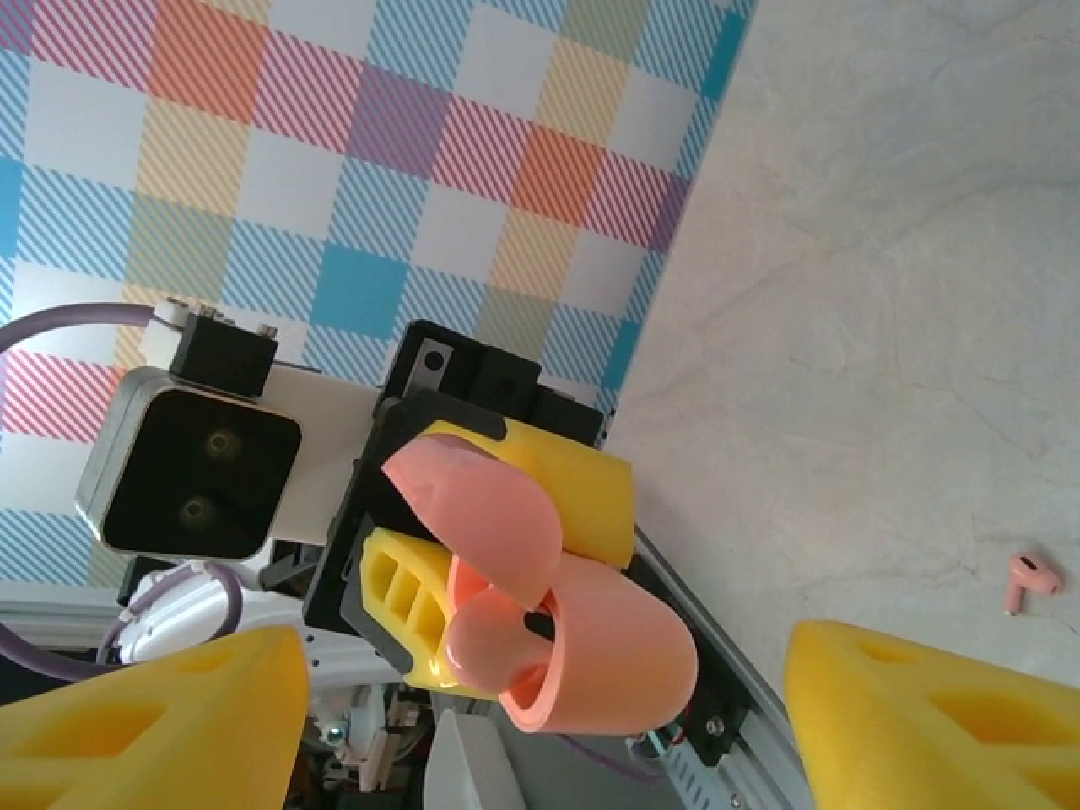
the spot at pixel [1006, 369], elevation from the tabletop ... 0.0 centimetres
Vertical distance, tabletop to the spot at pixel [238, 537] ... 35.7 centimetres
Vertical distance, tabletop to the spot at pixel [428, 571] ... 31.5 centimetres
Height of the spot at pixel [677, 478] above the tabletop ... 0.0 centimetres
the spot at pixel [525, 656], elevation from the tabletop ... 30.9 centimetres
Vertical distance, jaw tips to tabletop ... 31.4 centimetres
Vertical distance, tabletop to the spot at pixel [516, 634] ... 31.1 centimetres
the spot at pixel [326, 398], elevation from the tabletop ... 34.1 centimetres
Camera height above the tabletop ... 35.5 centimetres
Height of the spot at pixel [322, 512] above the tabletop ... 33.5 centimetres
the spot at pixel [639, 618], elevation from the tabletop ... 29.6 centimetres
